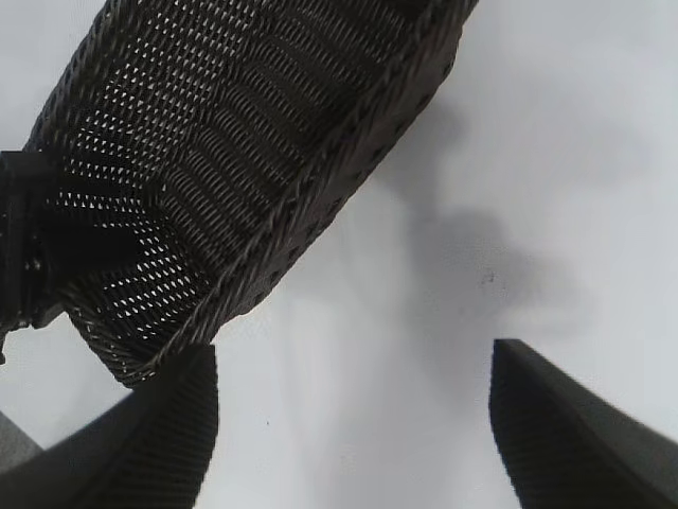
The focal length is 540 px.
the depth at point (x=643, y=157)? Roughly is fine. Approximately 27 cm.
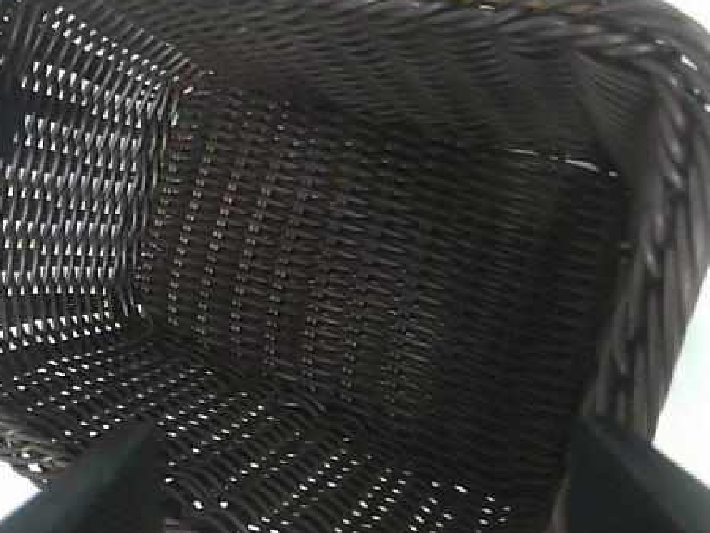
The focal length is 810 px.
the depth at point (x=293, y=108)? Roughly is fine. Approximately 36 cm.
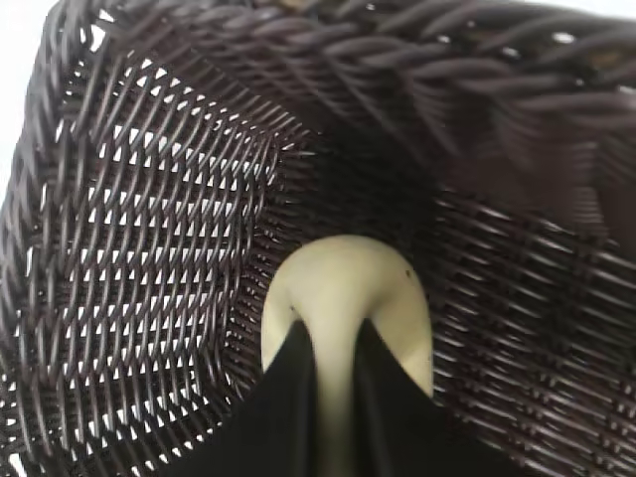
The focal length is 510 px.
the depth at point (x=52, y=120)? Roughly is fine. Approximately 15 cm.
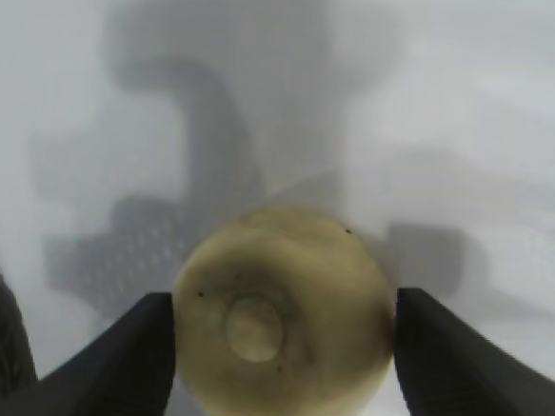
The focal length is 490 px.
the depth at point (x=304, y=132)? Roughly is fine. Approximately 15 cm.
